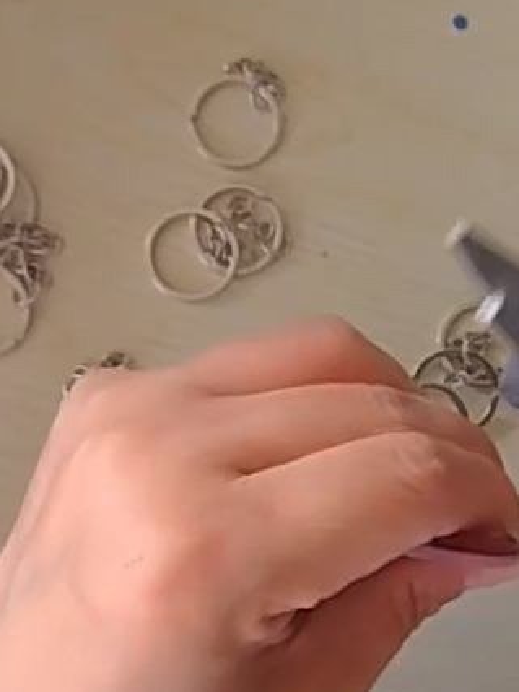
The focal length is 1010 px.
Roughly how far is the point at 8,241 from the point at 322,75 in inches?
3.74

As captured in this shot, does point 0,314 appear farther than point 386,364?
Yes

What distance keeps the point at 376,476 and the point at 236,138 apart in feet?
0.48

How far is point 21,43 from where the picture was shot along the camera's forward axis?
0.28 meters

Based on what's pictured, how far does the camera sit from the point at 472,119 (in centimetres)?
28.4

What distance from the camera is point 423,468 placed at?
15.6 centimetres

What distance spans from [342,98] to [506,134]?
0.05m

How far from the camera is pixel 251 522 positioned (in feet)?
0.48

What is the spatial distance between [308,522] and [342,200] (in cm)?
14.7

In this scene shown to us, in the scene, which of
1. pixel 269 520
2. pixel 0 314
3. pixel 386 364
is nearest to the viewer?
pixel 269 520

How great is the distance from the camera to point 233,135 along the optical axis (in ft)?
0.91

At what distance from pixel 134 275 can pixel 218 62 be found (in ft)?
0.20

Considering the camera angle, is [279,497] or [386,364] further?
[386,364]

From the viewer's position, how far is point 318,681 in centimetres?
17.1

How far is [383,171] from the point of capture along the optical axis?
28.0 cm

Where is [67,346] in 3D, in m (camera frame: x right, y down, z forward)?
(-0.050, 0.001, 0.271)

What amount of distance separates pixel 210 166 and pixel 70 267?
0.151 feet

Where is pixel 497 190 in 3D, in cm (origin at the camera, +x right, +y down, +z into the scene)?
(6.7, -4.4, 28.2)

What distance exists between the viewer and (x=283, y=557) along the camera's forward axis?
0.480ft

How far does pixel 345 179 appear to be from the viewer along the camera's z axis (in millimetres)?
278

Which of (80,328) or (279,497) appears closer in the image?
(279,497)

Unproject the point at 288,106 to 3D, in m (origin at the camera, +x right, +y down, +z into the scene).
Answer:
(0.008, -0.065, 0.279)

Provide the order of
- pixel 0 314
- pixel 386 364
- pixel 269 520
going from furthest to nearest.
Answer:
1. pixel 0 314
2. pixel 386 364
3. pixel 269 520
